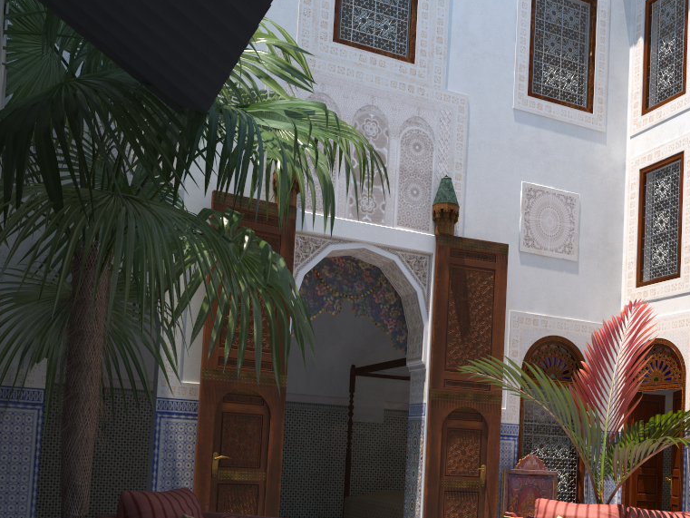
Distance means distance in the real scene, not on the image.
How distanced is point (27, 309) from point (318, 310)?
6.60 ft

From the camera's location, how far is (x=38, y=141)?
2873 mm

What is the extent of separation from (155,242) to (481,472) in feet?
11.7

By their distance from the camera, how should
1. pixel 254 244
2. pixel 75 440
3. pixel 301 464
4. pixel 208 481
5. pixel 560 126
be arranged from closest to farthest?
pixel 75 440 → pixel 254 244 → pixel 208 481 → pixel 560 126 → pixel 301 464

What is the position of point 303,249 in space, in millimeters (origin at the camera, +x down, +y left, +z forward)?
(-61, 283, 5543)

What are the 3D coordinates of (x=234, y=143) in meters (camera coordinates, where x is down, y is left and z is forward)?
(-0.74, 0.73, 5.51)

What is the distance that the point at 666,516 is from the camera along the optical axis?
4.48 meters

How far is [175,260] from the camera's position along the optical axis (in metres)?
4.72

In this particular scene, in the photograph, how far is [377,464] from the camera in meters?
8.35

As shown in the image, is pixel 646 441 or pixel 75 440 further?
pixel 646 441

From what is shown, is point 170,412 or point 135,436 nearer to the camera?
point 170,412

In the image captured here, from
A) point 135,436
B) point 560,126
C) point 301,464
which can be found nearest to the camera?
point 560,126

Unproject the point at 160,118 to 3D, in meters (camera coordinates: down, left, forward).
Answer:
(-0.50, 0.67, 3.06)

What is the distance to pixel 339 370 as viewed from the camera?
8.41 m

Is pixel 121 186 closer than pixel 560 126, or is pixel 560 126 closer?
pixel 121 186

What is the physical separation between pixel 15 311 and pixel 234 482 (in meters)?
1.63

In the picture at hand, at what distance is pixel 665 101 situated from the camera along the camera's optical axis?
649cm

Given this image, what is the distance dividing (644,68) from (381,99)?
2366mm

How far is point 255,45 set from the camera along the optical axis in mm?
5708

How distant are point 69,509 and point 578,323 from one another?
167 inches

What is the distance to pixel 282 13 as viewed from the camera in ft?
19.1

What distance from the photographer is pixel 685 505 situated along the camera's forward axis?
17.8ft

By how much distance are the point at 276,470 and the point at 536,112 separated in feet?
11.5
